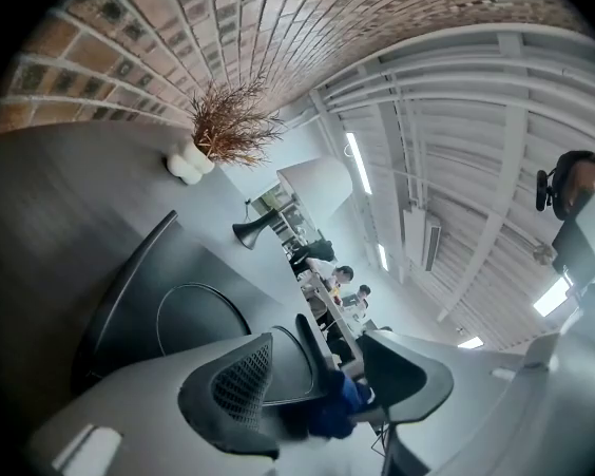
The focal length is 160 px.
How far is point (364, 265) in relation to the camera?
461.4 centimetres

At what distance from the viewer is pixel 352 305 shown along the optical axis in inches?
68.94

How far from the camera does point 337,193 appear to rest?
434mm

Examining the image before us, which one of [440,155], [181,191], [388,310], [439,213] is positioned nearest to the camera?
[181,191]

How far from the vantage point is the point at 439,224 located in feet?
6.339

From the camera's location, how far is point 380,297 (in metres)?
3.961

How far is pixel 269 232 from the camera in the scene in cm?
91.4

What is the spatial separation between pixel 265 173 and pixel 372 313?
4.498 meters

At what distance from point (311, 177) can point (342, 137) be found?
3.246 m

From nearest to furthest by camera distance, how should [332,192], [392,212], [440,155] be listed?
[332,192] → [440,155] → [392,212]

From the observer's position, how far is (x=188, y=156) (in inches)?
11.33

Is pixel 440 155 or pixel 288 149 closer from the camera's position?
pixel 440 155

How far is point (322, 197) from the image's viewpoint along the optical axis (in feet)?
1.355

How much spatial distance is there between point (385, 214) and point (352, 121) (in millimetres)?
2062

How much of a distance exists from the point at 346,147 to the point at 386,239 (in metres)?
2.460

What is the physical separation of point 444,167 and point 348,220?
2.612 m

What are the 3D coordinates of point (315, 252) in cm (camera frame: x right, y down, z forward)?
(28.6, 23.0, 244.8)

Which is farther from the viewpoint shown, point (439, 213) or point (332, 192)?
point (439, 213)

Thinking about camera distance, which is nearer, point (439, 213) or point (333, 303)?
point (333, 303)

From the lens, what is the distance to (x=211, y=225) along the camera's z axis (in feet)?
1.162

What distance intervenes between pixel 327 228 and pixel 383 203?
149.7 centimetres

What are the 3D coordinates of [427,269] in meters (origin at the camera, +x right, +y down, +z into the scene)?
(2.734, 0.637, 2.683)

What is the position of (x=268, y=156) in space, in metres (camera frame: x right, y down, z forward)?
(-0.639, -1.749, 3.250)
